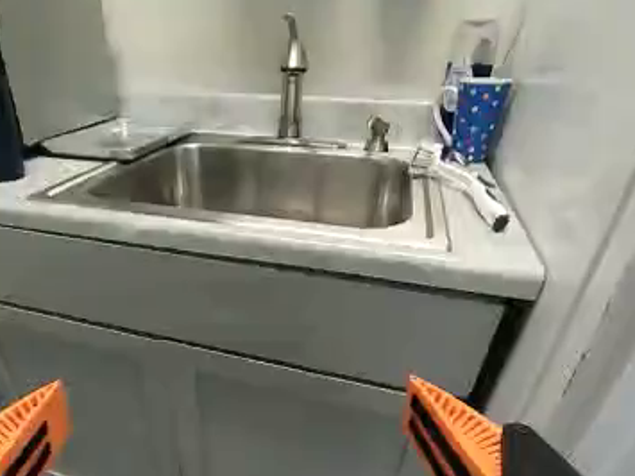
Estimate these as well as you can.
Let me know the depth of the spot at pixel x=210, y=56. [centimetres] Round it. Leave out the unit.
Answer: 104
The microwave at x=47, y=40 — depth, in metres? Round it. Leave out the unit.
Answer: 0.84
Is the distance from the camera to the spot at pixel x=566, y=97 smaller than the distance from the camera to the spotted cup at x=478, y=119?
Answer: yes
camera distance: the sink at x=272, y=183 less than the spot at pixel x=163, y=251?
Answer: no
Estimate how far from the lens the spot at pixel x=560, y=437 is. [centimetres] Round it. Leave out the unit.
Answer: 40
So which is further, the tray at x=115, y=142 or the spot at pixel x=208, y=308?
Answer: tray at x=115, y=142
